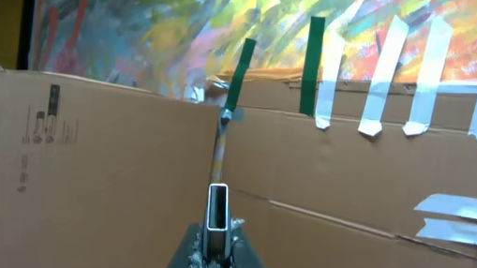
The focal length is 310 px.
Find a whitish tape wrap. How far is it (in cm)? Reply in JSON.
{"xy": [369, 126], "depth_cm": 80.9}
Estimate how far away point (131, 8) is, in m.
1.358
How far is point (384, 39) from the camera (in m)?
0.797
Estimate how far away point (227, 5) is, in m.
1.079
